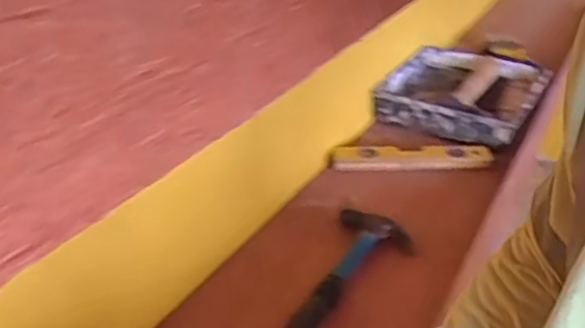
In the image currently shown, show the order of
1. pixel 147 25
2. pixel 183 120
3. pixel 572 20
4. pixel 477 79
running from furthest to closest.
1. pixel 572 20
2. pixel 477 79
3. pixel 183 120
4. pixel 147 25

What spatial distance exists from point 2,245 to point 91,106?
1.58 inches

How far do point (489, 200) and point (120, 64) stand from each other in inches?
39.06

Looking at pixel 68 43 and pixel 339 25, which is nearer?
pixel 68 43

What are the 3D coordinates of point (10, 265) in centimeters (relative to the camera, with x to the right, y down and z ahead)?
(-6.8, 2.5, 14.7)

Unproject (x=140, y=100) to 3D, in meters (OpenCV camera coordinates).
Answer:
(-0.043, -0.018, 0.172)

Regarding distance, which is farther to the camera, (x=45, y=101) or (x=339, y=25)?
(x=339, y=25)

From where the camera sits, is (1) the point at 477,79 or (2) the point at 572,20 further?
(2) the point at 572,20

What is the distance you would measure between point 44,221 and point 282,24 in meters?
0.119

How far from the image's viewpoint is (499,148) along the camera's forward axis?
3.660 feet

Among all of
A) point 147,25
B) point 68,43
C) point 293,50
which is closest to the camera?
point 68,43

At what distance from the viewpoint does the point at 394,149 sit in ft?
3.629

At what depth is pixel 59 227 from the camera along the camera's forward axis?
0.522ft

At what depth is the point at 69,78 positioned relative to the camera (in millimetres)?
147

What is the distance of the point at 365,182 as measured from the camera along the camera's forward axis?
1062mm

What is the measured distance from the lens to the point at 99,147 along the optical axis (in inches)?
6.40

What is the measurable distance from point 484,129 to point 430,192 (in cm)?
16.6

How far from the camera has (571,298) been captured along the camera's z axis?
0.868ft

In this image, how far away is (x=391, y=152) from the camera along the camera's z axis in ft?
3.608

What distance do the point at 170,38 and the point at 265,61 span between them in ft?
0.192

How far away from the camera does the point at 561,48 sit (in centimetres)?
171.5

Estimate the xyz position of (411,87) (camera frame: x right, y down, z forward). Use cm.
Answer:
(26.3, -16.9, 134.2)

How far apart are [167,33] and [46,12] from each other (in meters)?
0.043
